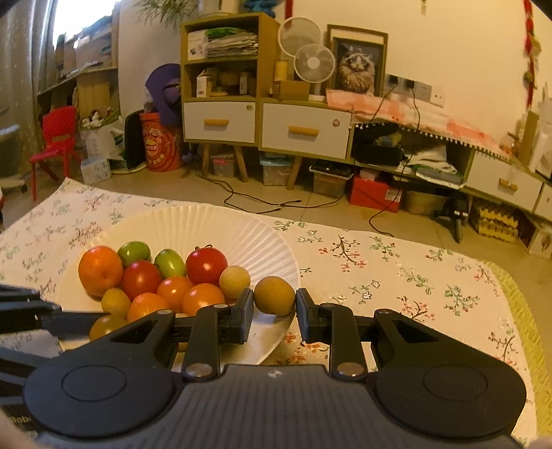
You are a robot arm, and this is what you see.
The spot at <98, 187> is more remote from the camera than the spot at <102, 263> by 99.1 centimetres.
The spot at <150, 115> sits 114.4 centimetres from the camera.
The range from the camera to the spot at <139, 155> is 129.6 centimetres.
